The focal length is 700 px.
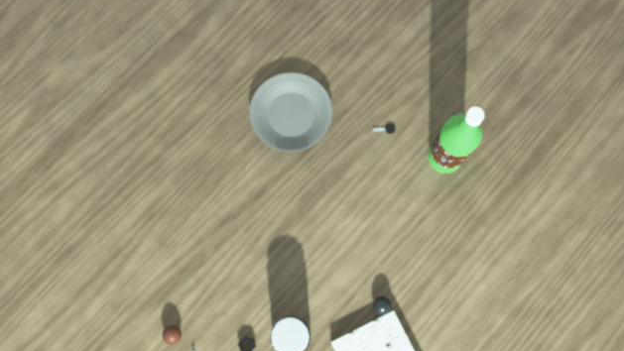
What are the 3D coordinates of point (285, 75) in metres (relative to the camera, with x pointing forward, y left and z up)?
(1.569, 0.060, 0.223)

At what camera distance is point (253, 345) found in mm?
1449

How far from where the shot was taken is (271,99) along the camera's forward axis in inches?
61.97

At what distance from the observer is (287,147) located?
1.537 m

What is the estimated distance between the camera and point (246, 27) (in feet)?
5.310

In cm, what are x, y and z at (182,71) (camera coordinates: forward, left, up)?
(159.6, 29.6, 23.6)

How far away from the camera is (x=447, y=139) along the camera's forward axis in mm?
1357

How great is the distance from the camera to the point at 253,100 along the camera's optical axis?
1.556 meters

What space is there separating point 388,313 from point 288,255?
0.799 ft

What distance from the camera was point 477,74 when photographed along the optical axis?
5.216ft

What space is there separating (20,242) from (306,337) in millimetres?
661

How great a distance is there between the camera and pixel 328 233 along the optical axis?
151.5 cm

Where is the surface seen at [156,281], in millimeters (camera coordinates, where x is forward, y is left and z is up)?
(1495, 332, -225)

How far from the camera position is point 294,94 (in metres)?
1.578
